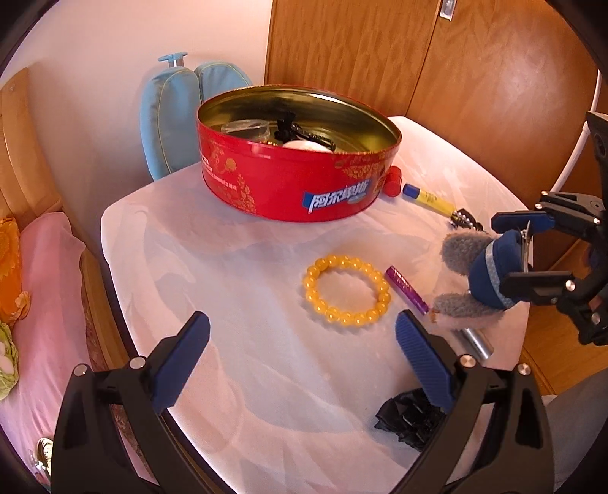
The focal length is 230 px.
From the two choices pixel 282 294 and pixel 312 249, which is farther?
pixel 312 249

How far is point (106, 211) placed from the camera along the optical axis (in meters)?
0.225

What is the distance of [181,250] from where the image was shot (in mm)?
208

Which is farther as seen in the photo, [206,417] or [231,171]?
[231,171]

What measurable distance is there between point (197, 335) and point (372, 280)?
16.7 centimetres

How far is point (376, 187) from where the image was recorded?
0.837 ft

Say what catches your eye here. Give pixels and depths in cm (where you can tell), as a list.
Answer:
- open red round tin [288,190]: 21.4 cm
- silver tube [475,341]: 17.0 cm
- bed [46,266]
- beaded clip [463,220]: 26.8 cm
- purple tube [406,288]: 20.5 cm
- plush clip [490,270]: 11.3 cm

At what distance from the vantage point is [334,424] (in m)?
0.133

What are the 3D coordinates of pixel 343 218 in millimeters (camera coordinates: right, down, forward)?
(47, -35, 262)

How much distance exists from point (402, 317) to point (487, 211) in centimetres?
40.3

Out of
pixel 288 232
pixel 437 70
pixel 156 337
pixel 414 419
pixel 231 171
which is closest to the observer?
pixel 414 419

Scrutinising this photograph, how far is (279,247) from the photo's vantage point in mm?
226

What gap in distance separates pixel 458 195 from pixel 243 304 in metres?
0.399

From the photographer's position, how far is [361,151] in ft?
1.212

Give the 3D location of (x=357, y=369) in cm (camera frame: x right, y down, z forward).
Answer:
(4.4, 9.5, 16.2)

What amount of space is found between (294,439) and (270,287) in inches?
5.01

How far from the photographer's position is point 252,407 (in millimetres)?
136

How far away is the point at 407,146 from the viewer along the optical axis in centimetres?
43.9
